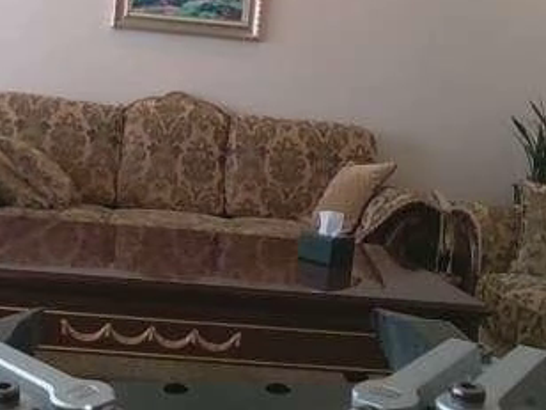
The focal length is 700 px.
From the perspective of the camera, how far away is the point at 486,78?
3.97 metres

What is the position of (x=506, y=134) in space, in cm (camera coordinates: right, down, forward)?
(127.5, -39.9, 402.9)

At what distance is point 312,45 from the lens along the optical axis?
3.79 meters

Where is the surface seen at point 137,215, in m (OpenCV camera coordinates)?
(-0.638, 0.050, 3.222)

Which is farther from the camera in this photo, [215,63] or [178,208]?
[215,63]

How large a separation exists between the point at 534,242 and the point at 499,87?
5.150 ft

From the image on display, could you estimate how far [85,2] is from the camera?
3559 mm

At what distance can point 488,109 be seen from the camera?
4.00 m

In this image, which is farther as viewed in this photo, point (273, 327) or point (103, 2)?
point (103, 2)

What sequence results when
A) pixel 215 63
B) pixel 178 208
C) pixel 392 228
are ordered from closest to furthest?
1. pixel 392 228
2. pixel 178 208
3. pixel 215 63

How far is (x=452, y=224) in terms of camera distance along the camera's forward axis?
296.2cm

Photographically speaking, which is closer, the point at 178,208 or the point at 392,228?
the point at 392,228

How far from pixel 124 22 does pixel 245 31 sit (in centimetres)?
64.9

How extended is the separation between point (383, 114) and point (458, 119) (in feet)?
1.37

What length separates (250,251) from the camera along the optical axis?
2250 mm

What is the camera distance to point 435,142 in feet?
13.03

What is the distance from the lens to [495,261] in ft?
8.91

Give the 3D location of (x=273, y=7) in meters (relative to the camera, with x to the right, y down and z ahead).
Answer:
(0.002, -1.064, 3.730)

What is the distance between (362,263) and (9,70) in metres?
2.29

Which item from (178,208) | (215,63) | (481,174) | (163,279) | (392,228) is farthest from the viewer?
(481,174)

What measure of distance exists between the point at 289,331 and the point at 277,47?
2.29 metres

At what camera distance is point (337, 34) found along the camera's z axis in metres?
3.81

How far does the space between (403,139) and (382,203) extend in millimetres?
964
